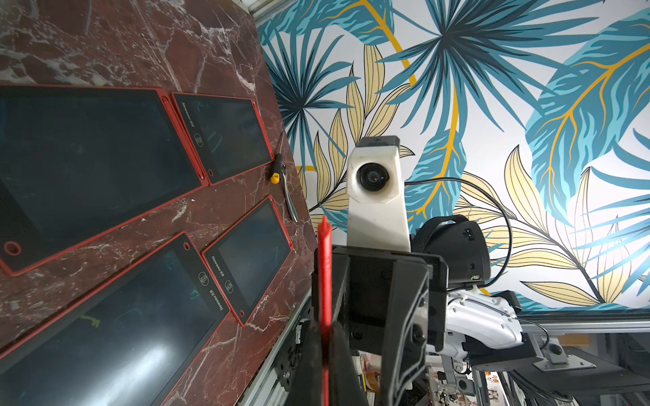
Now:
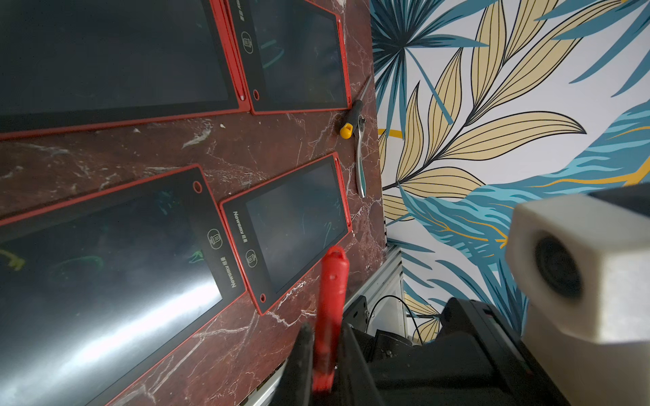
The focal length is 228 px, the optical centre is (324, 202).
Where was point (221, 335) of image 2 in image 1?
[219, 346]
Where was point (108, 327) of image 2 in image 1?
[151, 354]
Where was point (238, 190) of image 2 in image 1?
[211, 241]
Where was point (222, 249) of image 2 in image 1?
[209, 285]
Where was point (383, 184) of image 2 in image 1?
[308, 207]
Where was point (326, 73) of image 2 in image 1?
[252, 142]
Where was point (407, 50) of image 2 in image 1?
[305, 110]
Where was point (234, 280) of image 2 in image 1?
[221, 305]
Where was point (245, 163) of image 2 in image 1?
[211, 221]
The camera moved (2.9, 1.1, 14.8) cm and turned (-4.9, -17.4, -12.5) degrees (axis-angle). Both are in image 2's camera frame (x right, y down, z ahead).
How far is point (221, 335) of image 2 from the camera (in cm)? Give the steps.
Same point in image 1: (219, 346)
Lens distortion: small, but non-square pixels can throw off triangulation
Estimated depth ≈ 24.8 cm
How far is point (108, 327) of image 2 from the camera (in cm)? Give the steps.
Same point in image 1: (151, 354)
Lens distortion: small, but non-square pixels can throw off triangulation
Estimated depth ≈ 17.4 cm
